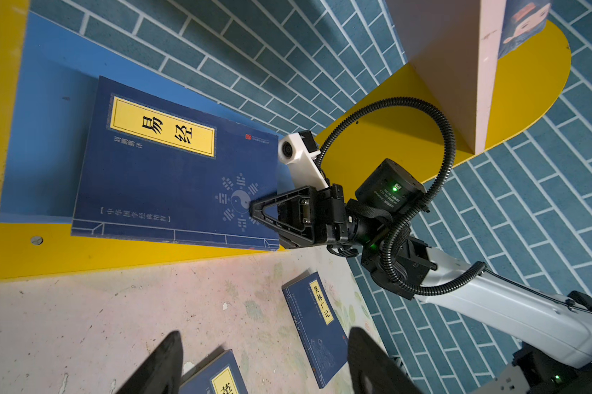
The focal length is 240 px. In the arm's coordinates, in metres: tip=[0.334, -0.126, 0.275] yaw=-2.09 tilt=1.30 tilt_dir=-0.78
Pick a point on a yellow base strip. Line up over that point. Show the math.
Yellow base strip: pixel (81, 256)
Going straight down, the gripper lands: below the picture
Gap right in the picture: about -0.054 m
Gap up in the picture: about 0.120 m
Picture right, in the arm's axes = (cos(yaw), sin(yaw)) = (cos(-2.09), sin(-2.09)) = (-0.496, -0.868)
Picture up, in the arm's axes = (-sin(yaw), cos(yaw)) = (0.868, -0.496)
Move = gap right * picture right + gap up * picture up = -0.054 * (-0.496, -0.868) + 0.120 * (0.868, -0.496) = (0.131, -0.013) m
Target = tip + move = (0.334, -0.126) + (0.131, -0.013) = (0.465, -0.139) m
Distance to move = sqrt(0.131^2 + (-0.013)^2) = 0.132 m
Lined up before the move (within 0.02 m)? 0.132 >= 0.02, so no
